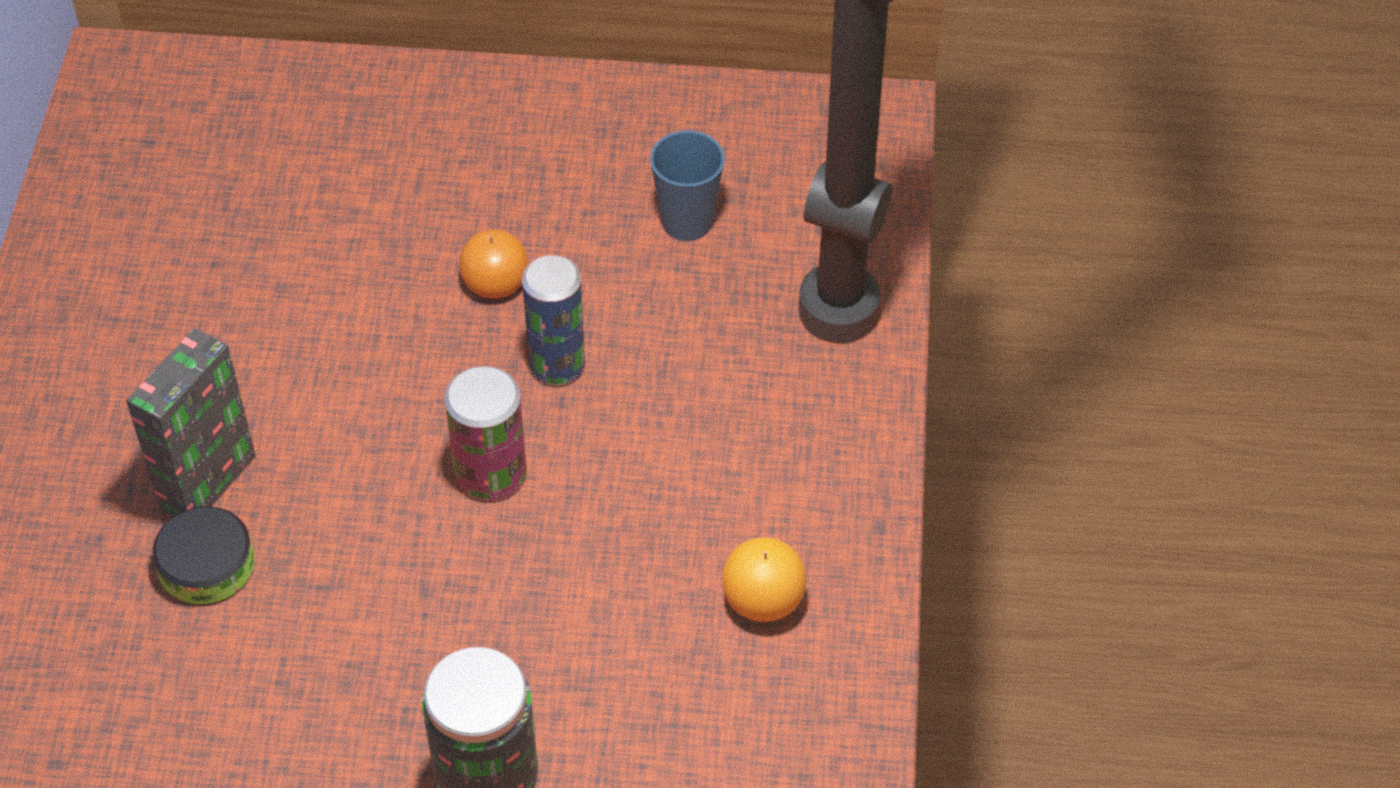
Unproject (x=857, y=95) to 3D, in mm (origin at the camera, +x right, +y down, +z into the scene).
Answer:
(132, -251, 2003)

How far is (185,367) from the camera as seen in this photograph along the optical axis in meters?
2.030

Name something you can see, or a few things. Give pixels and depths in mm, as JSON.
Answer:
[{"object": "cup", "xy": [687, 182], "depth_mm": 2342}, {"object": "can", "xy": [486, 433], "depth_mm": 2065}]

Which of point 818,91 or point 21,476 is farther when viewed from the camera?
point 818,91

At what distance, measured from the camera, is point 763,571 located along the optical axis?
6.670ft

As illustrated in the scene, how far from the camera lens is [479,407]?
206.5 centimetres

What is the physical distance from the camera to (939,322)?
3273mm

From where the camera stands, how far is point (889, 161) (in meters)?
2.401

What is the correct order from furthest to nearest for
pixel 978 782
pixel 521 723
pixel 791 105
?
pixel 978 782 > pixel 791 105 > pixel 521 723

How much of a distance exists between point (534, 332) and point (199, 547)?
35.5 centimetres

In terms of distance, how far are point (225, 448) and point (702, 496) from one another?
428mm

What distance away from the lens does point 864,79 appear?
6.521ft

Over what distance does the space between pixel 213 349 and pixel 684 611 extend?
0.465m

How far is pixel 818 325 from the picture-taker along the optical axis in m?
2.249

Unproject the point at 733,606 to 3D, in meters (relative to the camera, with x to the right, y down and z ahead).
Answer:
(0.029, 0.183, 2.056)

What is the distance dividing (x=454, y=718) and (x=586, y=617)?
244mm

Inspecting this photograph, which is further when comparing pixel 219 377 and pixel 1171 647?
pixel 1171 647

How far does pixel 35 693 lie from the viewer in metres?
2.033
